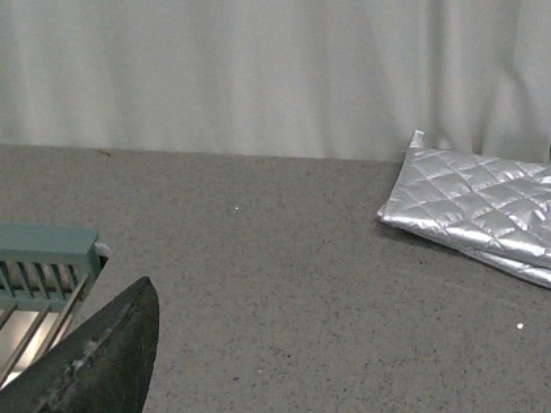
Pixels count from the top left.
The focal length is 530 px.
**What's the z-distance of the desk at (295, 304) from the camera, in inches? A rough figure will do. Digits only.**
18

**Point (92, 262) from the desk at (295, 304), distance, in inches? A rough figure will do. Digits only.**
8

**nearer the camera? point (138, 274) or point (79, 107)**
point (138, 274)

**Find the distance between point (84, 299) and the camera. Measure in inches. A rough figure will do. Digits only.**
19

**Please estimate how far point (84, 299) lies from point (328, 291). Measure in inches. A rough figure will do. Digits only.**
9

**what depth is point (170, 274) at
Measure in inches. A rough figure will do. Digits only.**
19

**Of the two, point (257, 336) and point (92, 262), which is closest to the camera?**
point (257, 336)

